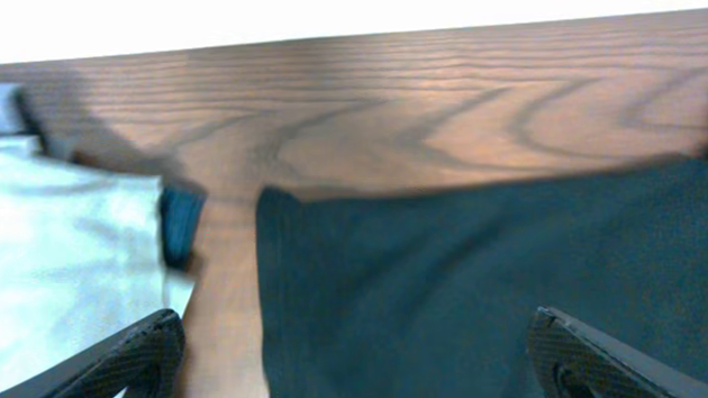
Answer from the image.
- Find which of point (192, 270) and point (409, 120) lies farther from the camera.
- point (409, 120)
- please estimate depth for point (397, 71)
Use inches.
- approx. 12.1 in
- Would you say point (356, 290) lies more than 15 in from where the camera is?
- no
- Can you tell how much farther the camera is from point (354, 295) than from point (7, 157) in inches?
- approx. 2.8 in
